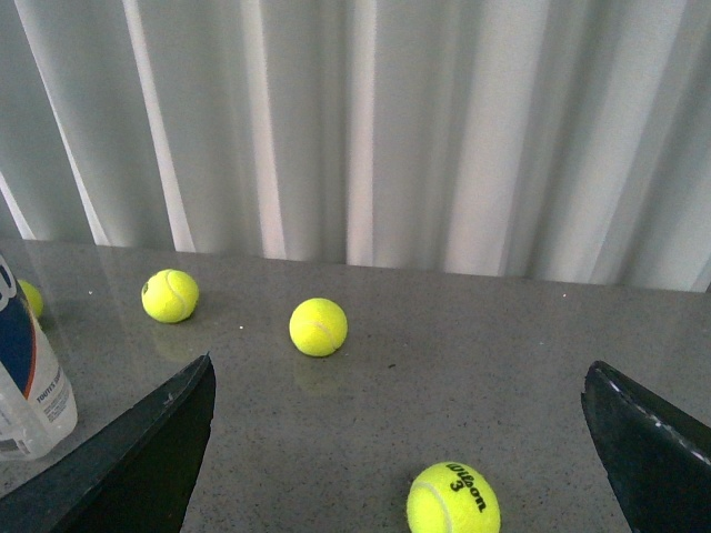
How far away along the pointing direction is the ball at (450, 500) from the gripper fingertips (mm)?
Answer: 109 mm along the approach axis.
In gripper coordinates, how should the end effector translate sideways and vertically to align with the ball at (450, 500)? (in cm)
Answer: Move 5.7 cm right and 22.1 cm down.
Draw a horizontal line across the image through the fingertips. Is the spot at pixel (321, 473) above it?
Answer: No.
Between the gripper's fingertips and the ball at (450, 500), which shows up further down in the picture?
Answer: The ball at (450, 500) is further down in the picture.
